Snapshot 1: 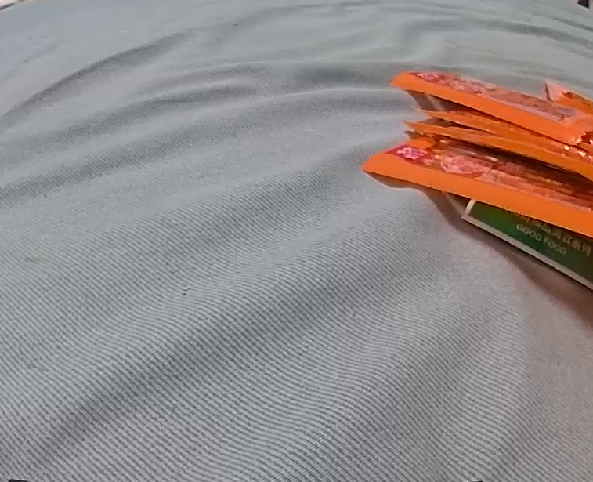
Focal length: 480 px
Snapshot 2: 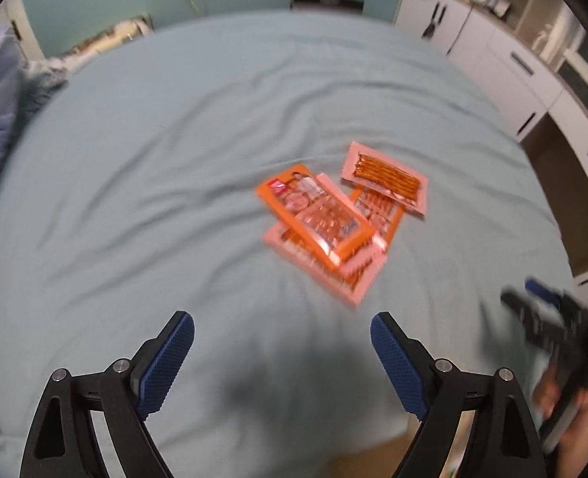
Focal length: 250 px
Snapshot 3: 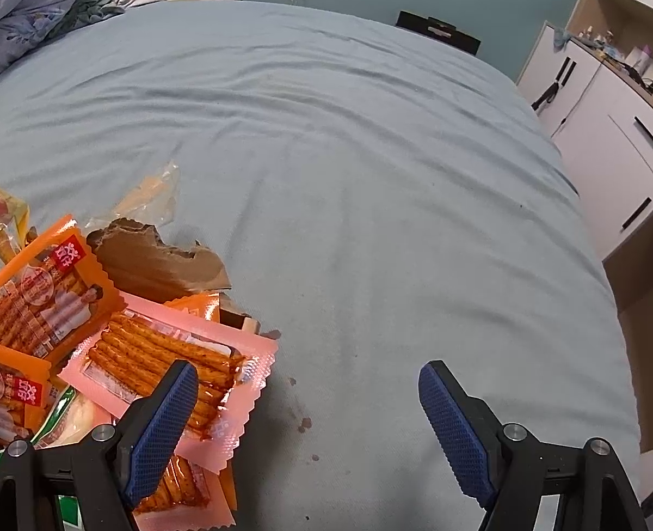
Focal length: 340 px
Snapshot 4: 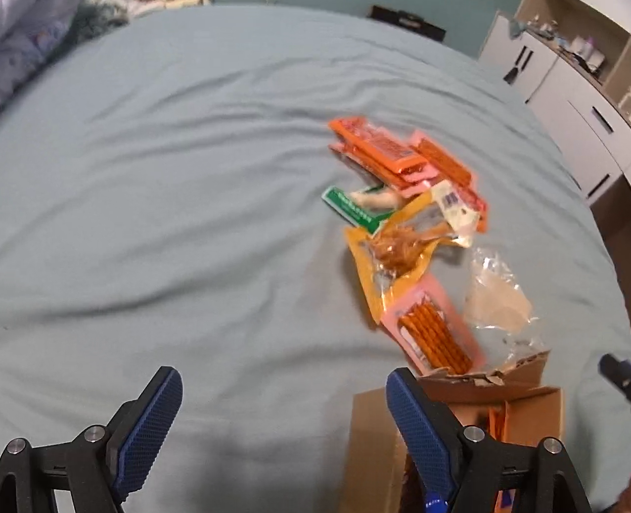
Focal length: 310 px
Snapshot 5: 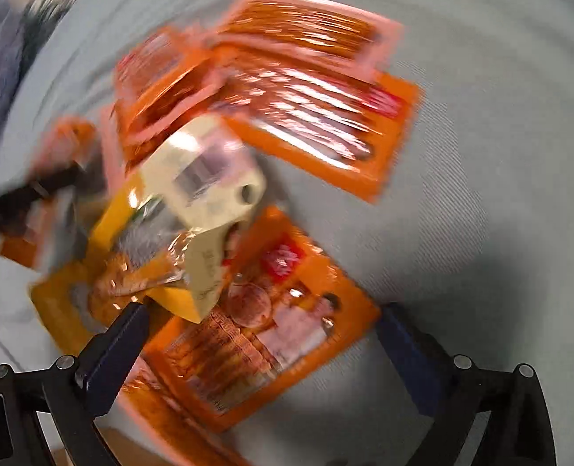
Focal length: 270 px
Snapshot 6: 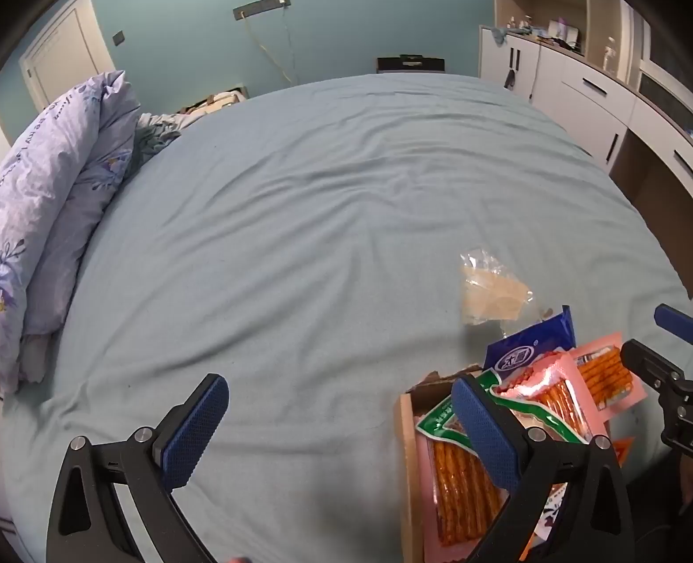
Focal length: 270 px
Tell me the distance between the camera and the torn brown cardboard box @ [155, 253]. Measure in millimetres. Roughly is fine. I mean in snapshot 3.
About 168 mm
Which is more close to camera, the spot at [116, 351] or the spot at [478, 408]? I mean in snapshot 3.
The spot at [478, 408]
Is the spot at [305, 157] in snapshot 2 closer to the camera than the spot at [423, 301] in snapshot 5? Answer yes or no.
No
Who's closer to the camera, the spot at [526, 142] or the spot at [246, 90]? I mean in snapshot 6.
The spot at [526, 142]
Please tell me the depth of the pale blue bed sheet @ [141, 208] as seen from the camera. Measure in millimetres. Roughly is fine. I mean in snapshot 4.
About 238 mm
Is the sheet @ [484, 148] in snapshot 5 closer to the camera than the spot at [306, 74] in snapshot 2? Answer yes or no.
Yes
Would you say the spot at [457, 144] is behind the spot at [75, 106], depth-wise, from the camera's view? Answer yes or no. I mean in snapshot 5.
No
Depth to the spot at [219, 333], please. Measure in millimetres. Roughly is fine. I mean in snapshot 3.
About 158 mm
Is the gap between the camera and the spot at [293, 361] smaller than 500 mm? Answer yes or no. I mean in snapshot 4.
Yes
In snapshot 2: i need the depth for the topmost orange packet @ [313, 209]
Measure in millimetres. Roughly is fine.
About 239 mm
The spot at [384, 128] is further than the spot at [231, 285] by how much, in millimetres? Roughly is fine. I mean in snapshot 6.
About 177 mm
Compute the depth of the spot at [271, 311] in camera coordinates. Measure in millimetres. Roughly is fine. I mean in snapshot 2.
About 213 mm
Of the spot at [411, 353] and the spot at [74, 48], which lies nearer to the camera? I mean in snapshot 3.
The spot at [411, 353]
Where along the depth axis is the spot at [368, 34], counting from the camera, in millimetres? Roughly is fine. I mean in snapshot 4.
About 612 mm
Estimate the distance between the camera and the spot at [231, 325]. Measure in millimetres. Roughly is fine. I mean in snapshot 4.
About 206 mm
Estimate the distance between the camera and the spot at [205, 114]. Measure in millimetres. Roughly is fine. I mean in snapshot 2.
About 294 mm
